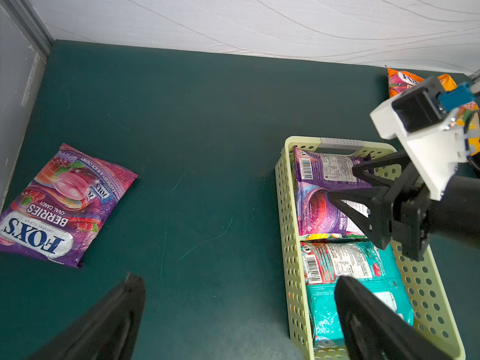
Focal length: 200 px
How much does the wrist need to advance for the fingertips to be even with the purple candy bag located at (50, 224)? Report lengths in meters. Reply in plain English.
It's 0.156 meters.
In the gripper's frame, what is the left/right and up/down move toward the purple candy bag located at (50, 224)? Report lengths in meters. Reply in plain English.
It's 0.259 meters left and 0.097 meters down.
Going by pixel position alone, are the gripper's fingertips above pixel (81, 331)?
Yes.
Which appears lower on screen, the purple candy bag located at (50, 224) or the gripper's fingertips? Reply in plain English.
The gripper's fingertips are lower in the picture.
